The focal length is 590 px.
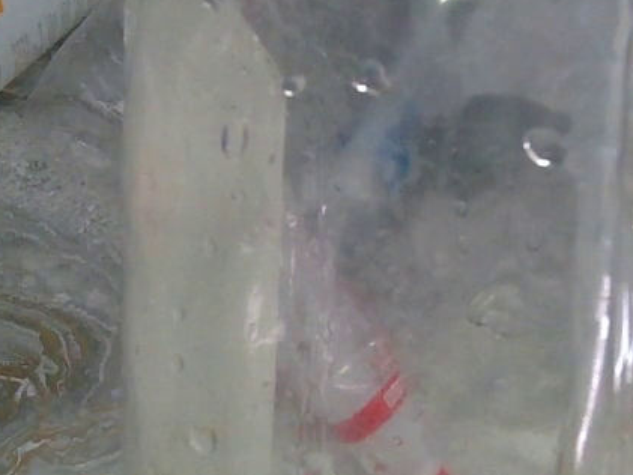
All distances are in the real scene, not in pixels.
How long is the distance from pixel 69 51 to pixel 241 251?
0.305m

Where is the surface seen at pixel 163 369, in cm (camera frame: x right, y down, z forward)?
(-1.6, 1.4, 6.4)

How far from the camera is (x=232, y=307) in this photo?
0.210ft

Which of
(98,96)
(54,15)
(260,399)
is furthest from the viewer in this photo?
(98,96)

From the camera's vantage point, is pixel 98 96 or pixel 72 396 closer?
pixel 72 396

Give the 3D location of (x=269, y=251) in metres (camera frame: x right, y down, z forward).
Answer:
(-0.005, 0.002, 0.066)

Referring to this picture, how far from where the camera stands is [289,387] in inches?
2.46

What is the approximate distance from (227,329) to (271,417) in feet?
0.034

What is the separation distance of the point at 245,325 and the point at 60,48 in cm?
30.9

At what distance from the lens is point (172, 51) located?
0.068 m

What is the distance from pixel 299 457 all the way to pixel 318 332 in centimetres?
1.3

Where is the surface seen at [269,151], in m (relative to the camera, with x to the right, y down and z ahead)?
(-0.005, -0.010, 0.068)

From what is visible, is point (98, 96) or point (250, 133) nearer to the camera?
point (250, 133)

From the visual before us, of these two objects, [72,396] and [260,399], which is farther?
[72,396]

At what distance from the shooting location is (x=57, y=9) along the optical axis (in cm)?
27.1

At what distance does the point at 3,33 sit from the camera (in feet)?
0.811

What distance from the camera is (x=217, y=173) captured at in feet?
0.218

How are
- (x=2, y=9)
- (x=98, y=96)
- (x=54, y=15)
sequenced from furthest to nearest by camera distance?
(x=98, y=96)
(x=54, y=15)
(x=2, y=9)

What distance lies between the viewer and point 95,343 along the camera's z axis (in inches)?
10.39

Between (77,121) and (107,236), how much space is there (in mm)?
66

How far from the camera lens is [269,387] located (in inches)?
2.43

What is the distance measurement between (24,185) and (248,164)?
0.247 metres

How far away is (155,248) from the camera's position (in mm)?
67
